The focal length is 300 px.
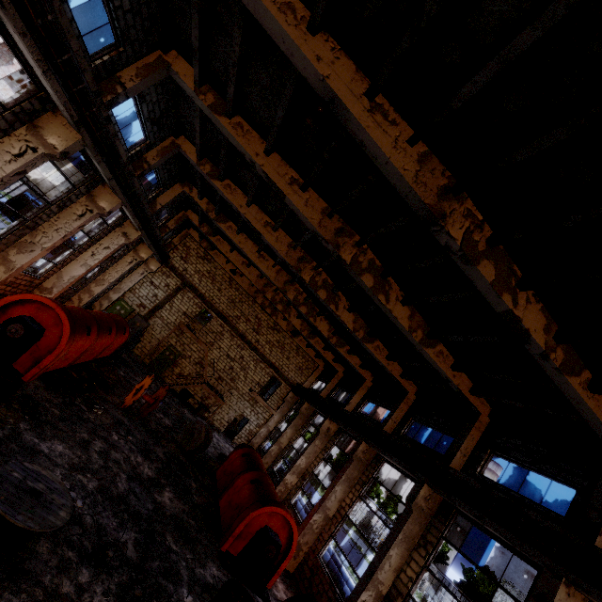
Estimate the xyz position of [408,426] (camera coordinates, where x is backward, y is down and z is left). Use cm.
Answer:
(-1547, 645, -553)

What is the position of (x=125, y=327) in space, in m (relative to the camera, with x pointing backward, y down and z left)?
(-18.02, 1.60, 10.50)

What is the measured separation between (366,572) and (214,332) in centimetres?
2019

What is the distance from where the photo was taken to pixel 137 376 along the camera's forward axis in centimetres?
1998

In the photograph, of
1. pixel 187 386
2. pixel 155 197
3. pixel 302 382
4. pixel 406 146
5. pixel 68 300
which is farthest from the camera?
pixel 302 382

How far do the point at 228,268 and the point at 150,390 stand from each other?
12.1m

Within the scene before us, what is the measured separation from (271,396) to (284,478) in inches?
383

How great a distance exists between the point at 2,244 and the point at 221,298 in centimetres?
1659

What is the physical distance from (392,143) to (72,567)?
1082 cm

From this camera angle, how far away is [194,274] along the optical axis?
2666 centimetres

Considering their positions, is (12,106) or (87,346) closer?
(12,106)

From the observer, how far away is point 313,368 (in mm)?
29281

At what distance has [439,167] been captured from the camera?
6.87m

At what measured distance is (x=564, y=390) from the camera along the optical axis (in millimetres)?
7887

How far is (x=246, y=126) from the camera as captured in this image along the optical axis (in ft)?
33.7

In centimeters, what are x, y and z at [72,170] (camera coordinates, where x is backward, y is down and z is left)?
(-2762, -1196, 2093)

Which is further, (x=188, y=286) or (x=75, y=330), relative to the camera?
(x=188, y=286)

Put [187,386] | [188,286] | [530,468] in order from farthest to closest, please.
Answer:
[188,286], [187,386], [530,468]

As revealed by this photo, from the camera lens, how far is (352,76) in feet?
20.8

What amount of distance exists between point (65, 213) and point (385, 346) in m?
15.8

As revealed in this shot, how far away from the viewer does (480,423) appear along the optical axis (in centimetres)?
1216

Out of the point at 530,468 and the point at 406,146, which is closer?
the point at 406,146

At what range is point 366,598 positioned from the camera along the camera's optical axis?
394 inches
